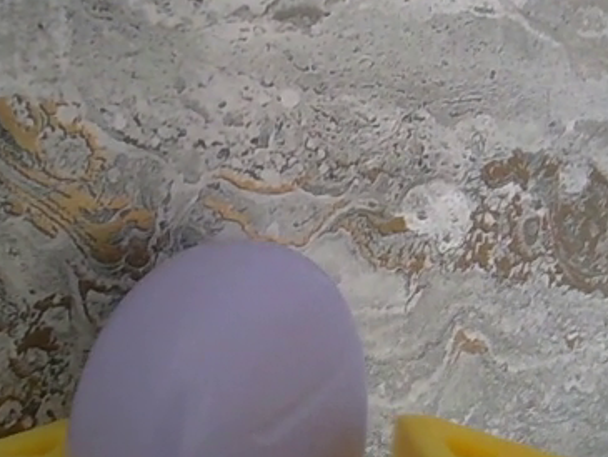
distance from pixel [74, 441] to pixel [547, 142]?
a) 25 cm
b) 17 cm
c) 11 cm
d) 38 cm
c) 11 cm
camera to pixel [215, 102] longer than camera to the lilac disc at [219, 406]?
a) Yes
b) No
a) Yes
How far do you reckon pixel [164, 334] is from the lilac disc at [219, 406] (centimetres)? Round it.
1 cm
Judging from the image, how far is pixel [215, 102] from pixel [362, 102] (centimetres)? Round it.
3 cm
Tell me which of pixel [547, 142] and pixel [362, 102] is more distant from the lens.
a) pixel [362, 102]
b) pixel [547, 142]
b) pixel [547, 142]
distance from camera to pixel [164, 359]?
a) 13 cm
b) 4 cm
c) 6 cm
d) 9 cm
c) 6 cm
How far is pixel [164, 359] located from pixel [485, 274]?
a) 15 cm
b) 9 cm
b) 9 cm
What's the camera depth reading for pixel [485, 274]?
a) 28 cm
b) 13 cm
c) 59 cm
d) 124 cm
b) 13 cm
